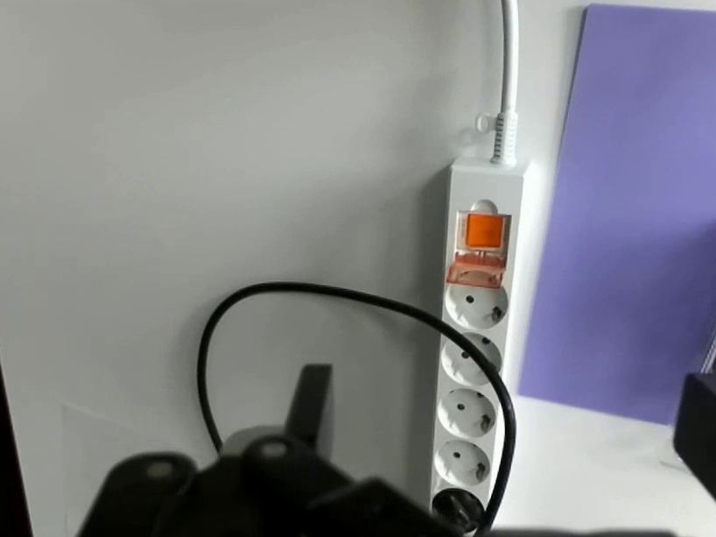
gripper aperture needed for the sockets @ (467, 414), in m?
~0.042 m.
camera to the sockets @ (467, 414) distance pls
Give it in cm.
~46.1 cm.
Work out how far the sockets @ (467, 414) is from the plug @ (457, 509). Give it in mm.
~85 mm.
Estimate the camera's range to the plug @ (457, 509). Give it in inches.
~19.5 in.
